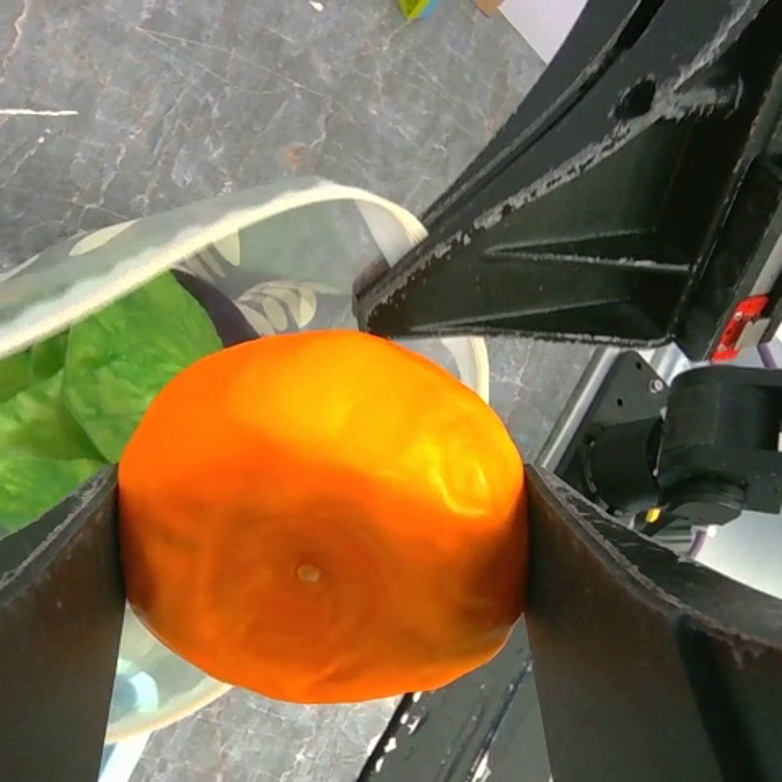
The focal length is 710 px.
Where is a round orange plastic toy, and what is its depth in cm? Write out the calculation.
Pixel: (321, 481)
Edge pixels: (121, 531), (523, 503)
Size in pixels = sqrt((523 - 121)^2 + (531 - 503)^2) = 403 px
Real size ≈ 7.0 cm
Distance from the camera = focal length * real size / size in pixels = 710 * 7.0 / 403 = 12.3 cm
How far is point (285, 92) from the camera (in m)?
0.47
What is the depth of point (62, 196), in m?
0.39
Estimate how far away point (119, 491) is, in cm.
12.6
